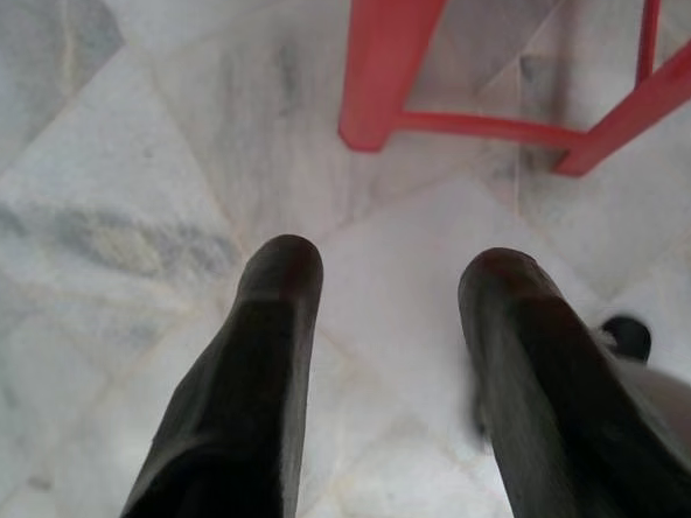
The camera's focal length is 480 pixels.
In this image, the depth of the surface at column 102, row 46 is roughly 26.1 inches.
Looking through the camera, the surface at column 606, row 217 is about 24.2 inches away.
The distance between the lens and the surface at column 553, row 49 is 24.2 inches.
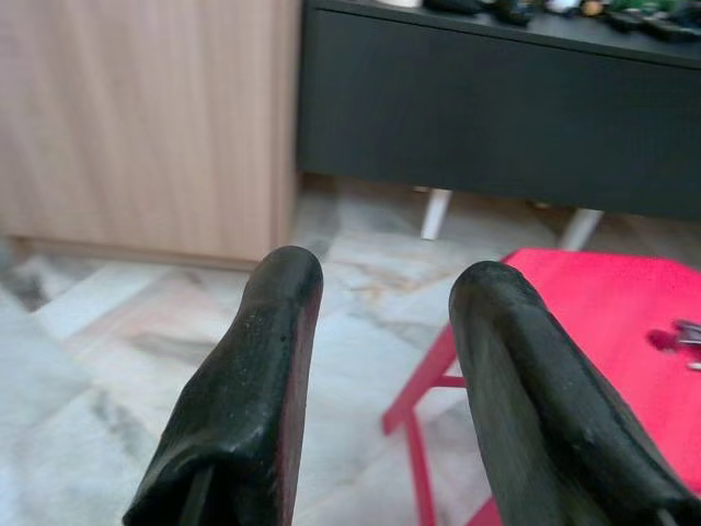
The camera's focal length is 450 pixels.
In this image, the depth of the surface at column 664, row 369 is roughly 15.2 inches.
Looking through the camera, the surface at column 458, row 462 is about 30.2 inches away.
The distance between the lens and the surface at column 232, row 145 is 30.1 inches.
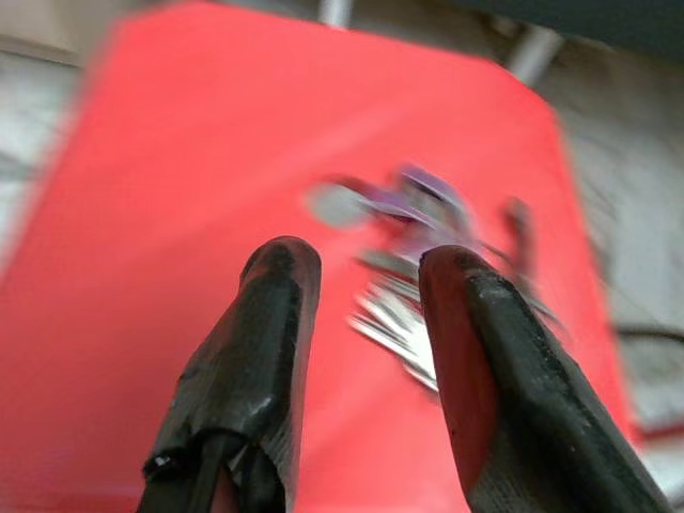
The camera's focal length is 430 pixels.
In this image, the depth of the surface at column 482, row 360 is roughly 2.5 inches.
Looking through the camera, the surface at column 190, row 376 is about 2.4 inches away.
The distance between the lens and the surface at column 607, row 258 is 31.6 inches.
